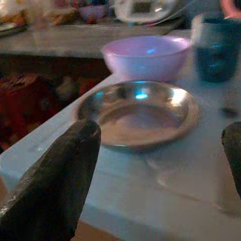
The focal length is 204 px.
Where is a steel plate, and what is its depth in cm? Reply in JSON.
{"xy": [138, 113], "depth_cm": 25.8}
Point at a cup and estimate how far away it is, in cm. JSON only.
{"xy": [216, 47], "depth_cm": 29.6}
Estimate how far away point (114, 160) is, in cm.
19.4
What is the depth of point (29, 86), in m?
0.990
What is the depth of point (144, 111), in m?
0.262
